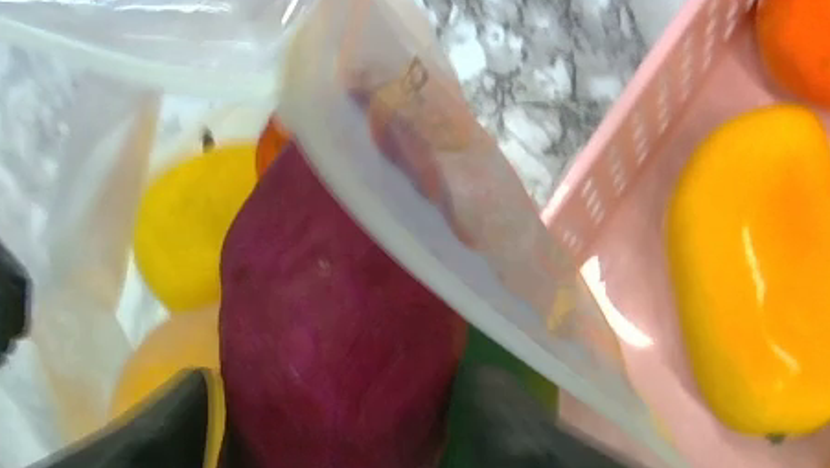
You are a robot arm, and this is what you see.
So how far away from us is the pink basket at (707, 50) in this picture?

0.276 m

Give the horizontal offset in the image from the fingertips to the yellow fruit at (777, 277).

0.145 m to the right

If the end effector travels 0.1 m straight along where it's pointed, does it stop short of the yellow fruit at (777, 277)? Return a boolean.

false

